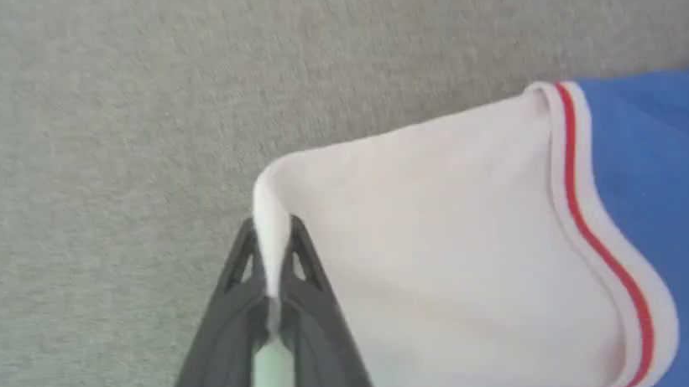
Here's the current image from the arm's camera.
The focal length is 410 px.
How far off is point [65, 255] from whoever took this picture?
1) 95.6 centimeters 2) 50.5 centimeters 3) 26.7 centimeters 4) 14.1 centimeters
4) 14.1 centimeters
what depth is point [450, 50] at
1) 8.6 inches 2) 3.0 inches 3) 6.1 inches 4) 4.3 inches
3) 6.1 inches
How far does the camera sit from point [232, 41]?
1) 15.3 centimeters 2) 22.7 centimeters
1) 15.3 centimeters
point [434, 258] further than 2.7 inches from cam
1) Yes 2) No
1) Yes
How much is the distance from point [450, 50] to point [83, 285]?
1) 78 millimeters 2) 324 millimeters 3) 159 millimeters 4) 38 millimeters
3) 159 millimeters
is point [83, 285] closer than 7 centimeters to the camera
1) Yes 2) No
2) No
